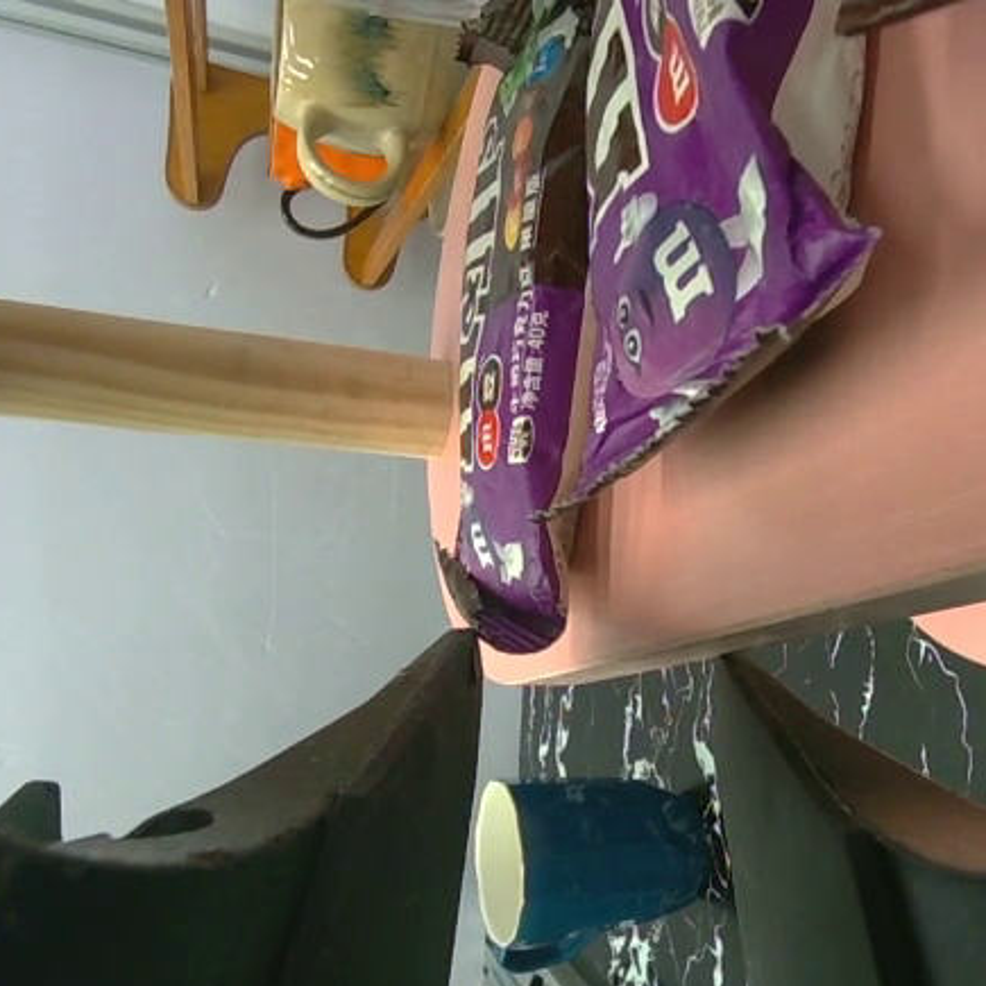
> Answer true or false: the dark blue mug located at (x=590, y=855) is to the left of the rounded beige mug located at (x=368, y=85). Answer in JSON.
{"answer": "false"}
> To slide the rounded beige mug located at (x=368, y=85) away from the dark blue mug located at (x=590, y=855), which way should I push it, left or right, from the camera's view? Answer in JSON.
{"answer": "left"}
> If you swept your eyes down from the top edge of the picture, which of the rounded beige mug located at (x=368, y=85) or the dark blue mug located at (x=590, y=855) would you come to first? Answer in JSON.
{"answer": "the rounded beige mug"}
> Because of the purple bag located at (x=719, y=248), which side of the frame is the safe lane, left or right? Answer in JSON.
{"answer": "left"}
> If the photo were rotated 360 degrees, which side would the purple bag located at (x=719, y=248) end up on, left or right? Answer in JSON.
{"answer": "right"}
